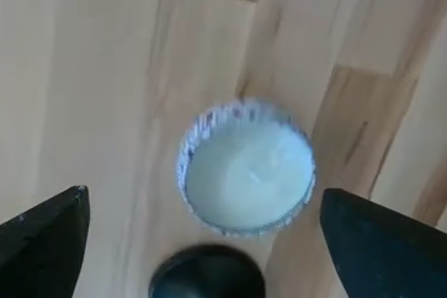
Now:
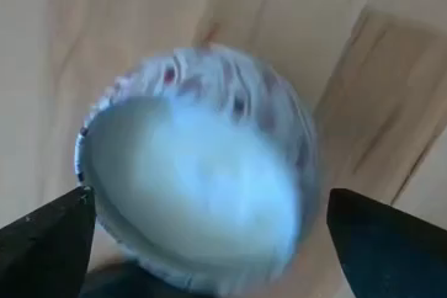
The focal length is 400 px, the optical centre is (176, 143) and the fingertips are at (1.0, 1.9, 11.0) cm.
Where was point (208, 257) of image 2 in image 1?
[262, 224]
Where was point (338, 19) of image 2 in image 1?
[320, 72]
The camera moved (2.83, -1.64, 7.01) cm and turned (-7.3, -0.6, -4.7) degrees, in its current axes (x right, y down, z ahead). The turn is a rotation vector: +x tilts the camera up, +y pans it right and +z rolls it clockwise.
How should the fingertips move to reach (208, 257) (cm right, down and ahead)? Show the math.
Same point in image 1: (262, 224)
Lens distortion: small
Corrected for the turn = (262, 224) rotated by (7.3, 0.6, 4.7) degrees = (260, 179)
Shift in y = 179 - 257 = -78 px
Pixels from centre = 179 - 143 = 36 px
Depth = (focal length * move down - pixels from centre * move ahead) / shift = (400 * (-1.64) - 36 * 7.01) / (-78) = (-656 - 252.36) / (-78) = -908.36 / (-78) = 11.6 cm
Right of the camera = (x - centre x) * depth / focal length = (208 - 176) * 11.6 / 400 = 0.9 cm
Down from the camera = (y - centre y) * depth / focal length = (257 - 143) * 11.6 / 400 = 3.3 cm
From the fingertips = (right, down, depth) - fingertips = (0.9, 3.3, 11.6) - (1.0, 1.9, 11.0) = (-0.1, 1.4, 0.6) cm
Would closing now pinch that exact spot? maybe
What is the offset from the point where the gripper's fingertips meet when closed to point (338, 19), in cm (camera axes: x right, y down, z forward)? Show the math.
Same point in image 1: (320, 72)
Lens distortion: small, but the point shifts too little to triangulate reliably
Estimated depth ≈ 11.5 cm
Right of the camera = (x - centre x) * depth / focal length = (338 - 176) * 11.5 / 400 = 4.7 cm
Down from the camera = (y - centre y) * depth / focal length = (19 - 143) * 11.5 / 400 = -3.6 cm
From the fingertips = (right, down, depth) - fingertips = (4.7, -3.6, 11.5) - (1.0, 1.9, 11.0) = (3.7, -5.5, 0.5) cm
Would closing now pinch that exact spot? no
